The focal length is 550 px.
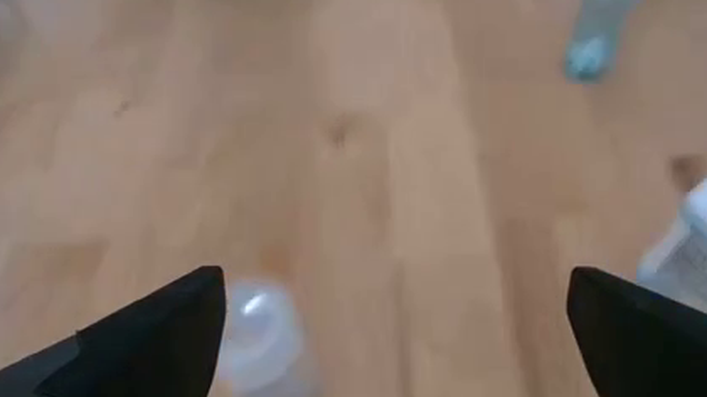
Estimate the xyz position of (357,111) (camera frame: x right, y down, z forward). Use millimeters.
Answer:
(2, -49, 307)

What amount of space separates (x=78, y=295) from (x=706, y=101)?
33.6cm

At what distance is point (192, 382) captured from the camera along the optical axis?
0.299ft

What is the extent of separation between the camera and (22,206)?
0.917ft

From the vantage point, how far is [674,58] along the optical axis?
320 mm

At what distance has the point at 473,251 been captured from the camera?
250 millimetres

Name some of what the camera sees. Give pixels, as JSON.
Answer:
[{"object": "small clear bottle", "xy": [260, 349]}]

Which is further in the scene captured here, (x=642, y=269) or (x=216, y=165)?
(x=216, y=165)

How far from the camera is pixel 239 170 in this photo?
28.6 cm

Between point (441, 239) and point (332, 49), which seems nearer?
point (441, 239)

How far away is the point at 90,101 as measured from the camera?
325 mm

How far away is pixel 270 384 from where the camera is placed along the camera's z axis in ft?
0.566

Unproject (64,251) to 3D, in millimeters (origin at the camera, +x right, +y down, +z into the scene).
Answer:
(-141, 26, 262)

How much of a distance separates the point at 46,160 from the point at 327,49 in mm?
175

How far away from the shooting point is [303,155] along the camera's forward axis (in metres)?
0.290

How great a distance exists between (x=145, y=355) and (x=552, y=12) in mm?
347

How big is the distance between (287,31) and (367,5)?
0.058 meters

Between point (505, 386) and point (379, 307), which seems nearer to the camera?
point (505, 386)
